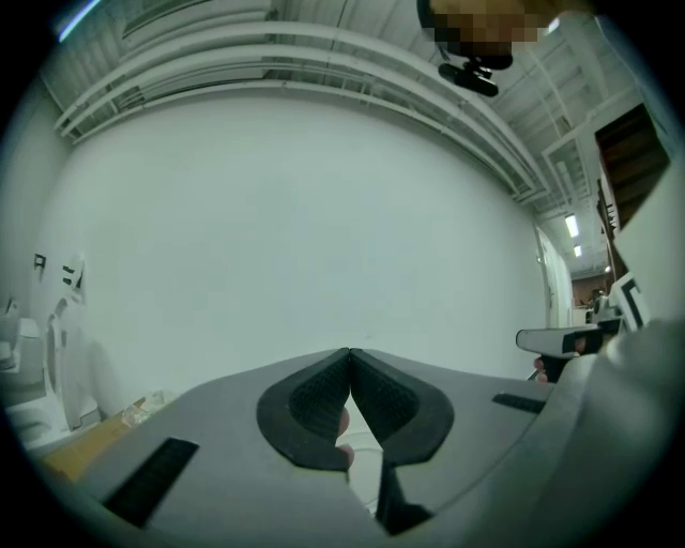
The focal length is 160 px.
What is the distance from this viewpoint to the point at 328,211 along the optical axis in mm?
662

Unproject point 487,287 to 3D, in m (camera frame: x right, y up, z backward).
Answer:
(0.950, -0.094, -0.857)

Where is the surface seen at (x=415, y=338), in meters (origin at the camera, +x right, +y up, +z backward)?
(0.319, -0.291, -0.651)

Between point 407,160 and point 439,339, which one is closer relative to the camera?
point 439,339

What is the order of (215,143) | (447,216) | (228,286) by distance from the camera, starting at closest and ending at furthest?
(228,286), (215,143), (447,216)

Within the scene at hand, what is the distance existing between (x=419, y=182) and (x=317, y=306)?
3.031 ft

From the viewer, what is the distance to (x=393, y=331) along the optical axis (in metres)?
0.632

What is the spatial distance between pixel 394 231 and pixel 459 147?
1446mm

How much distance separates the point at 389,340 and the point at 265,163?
0.971 meters

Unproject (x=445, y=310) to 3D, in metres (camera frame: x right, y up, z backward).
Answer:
(0.514, -0.191, -0.723)

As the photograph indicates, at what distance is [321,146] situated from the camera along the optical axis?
0.732 m

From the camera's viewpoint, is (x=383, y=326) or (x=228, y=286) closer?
(x=228, y=286)

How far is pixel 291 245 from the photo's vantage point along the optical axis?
59.5 cm

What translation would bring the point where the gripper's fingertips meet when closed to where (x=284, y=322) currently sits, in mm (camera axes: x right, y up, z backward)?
(-217, -122, -427)

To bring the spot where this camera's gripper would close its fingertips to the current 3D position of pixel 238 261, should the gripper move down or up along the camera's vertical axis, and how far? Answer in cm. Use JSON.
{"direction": "up", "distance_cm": 9.6}

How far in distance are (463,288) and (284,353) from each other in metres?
0.950

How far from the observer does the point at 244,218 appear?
566 millimetres

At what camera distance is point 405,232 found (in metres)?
0.746

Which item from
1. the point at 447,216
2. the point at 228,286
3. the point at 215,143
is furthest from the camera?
the point at 447,216

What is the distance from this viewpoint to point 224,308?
490 mm

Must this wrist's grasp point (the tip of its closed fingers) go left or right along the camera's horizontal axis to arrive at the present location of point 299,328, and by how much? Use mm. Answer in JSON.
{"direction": "left", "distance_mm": 166}

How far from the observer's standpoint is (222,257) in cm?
51.9

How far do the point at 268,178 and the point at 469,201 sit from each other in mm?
1353

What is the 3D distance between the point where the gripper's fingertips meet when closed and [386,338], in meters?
0.578

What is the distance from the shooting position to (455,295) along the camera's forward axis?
0.759 m

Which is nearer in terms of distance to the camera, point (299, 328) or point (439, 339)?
point (299, 328)

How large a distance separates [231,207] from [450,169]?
148.5cm
